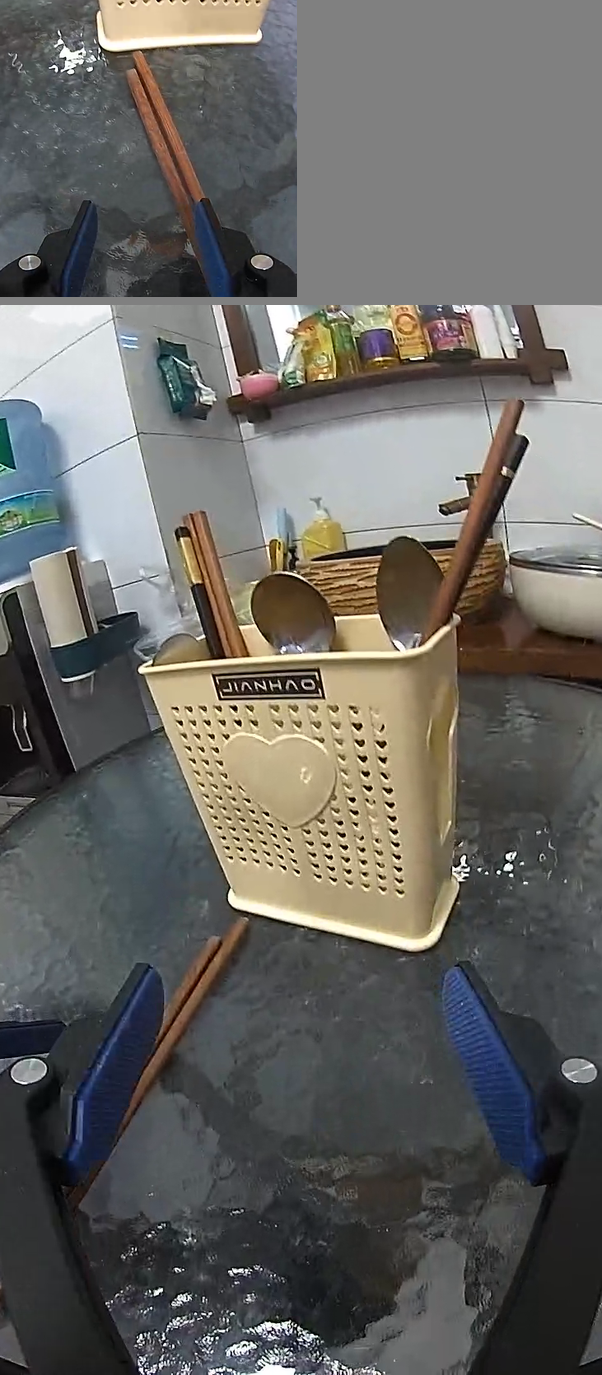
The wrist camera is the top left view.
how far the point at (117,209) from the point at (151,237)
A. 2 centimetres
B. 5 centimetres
A
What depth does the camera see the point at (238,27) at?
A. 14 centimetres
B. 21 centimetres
B
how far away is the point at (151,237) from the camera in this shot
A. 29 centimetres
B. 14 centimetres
B
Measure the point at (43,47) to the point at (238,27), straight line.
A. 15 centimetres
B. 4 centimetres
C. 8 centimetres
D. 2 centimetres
A
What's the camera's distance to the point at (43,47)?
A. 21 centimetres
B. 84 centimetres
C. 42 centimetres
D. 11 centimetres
A
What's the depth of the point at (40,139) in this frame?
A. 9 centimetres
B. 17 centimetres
B
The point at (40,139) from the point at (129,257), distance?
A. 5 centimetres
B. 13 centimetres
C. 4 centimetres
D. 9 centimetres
D
